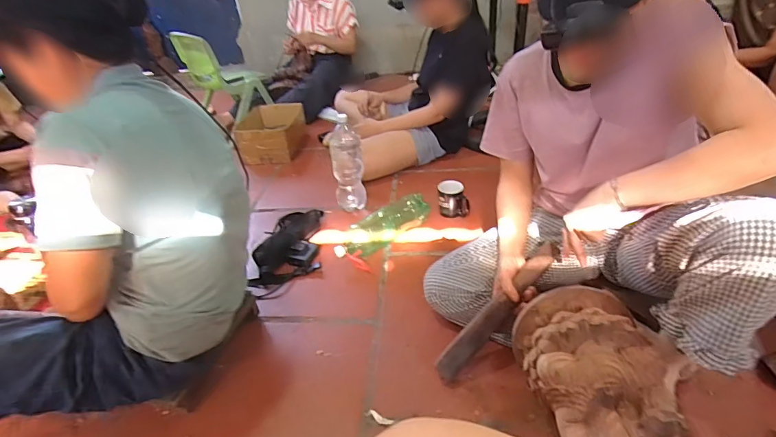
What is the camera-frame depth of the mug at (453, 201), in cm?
132.9
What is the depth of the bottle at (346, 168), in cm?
137.1
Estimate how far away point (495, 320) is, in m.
0.85
